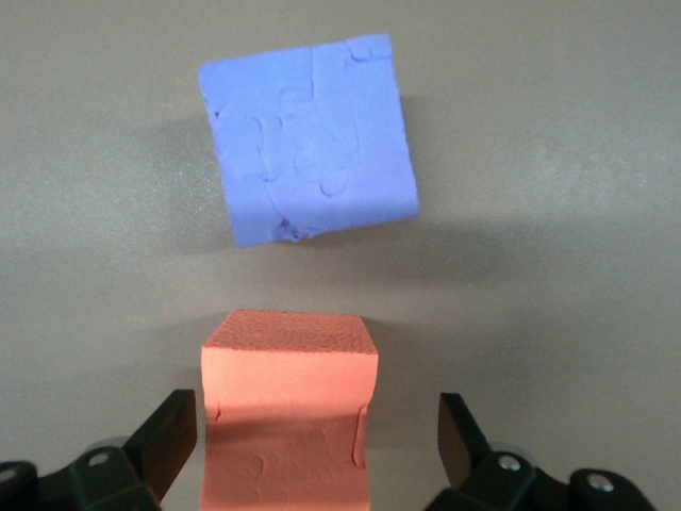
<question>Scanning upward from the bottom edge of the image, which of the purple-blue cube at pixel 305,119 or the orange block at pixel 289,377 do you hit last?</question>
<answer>the purple-blue cube</answer>
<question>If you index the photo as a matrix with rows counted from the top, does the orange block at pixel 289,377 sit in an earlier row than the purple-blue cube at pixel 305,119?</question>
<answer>no</answer>
